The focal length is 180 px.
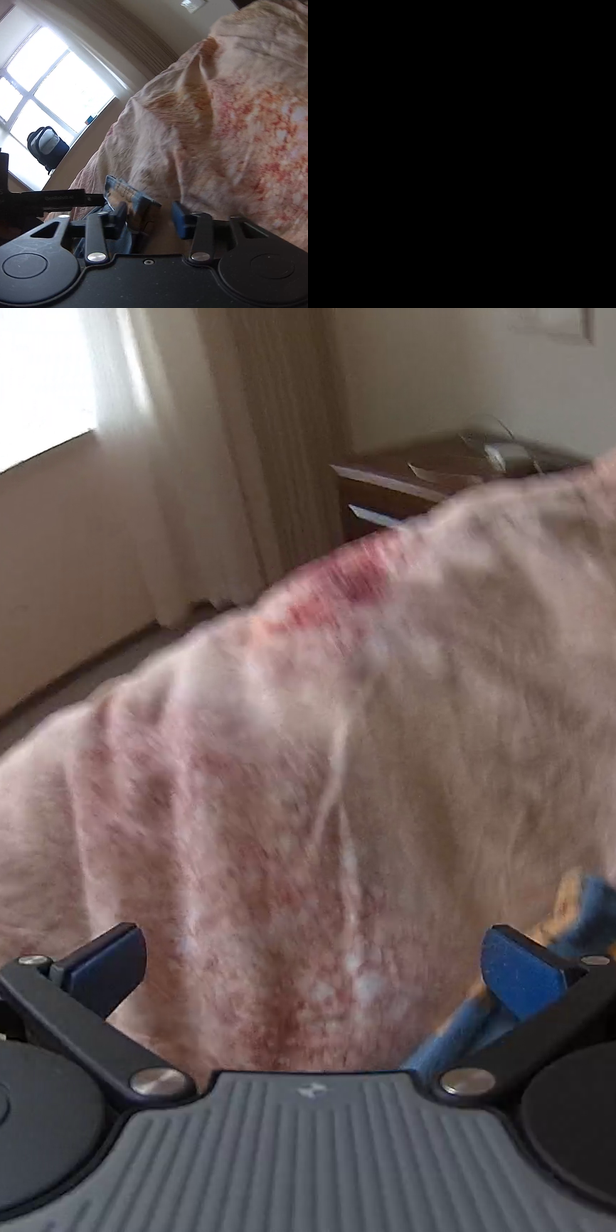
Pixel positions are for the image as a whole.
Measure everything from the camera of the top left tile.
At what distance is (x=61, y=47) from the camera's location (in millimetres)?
1657

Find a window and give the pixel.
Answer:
(47,90)

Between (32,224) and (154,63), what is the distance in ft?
4.530

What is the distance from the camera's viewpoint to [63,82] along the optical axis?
5.900 feet

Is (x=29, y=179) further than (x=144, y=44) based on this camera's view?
Yes

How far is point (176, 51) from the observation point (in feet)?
4.064

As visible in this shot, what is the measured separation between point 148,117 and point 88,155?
143.3cm

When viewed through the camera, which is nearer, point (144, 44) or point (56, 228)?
point (56, 228)

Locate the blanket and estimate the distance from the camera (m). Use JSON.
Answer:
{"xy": [253, 118], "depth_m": 0.135}

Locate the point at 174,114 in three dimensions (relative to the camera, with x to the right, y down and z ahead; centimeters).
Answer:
(2.9, -5.5, 24.4)

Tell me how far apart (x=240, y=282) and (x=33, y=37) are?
263.4 cm

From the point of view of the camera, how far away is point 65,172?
1.533m

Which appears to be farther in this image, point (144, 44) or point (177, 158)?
point (144, 44)

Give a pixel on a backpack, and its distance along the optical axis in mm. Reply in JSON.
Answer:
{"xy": [48, 146], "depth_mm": 1471}

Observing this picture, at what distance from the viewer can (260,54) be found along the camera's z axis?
166 mm

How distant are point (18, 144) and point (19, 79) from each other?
0.861 meters

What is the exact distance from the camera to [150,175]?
18.6 centimetres

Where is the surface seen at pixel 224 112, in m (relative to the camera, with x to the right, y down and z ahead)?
(0.078, -0.047, 0.183)

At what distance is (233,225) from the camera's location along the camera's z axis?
75 millimetres

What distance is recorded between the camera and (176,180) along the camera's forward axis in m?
0.161
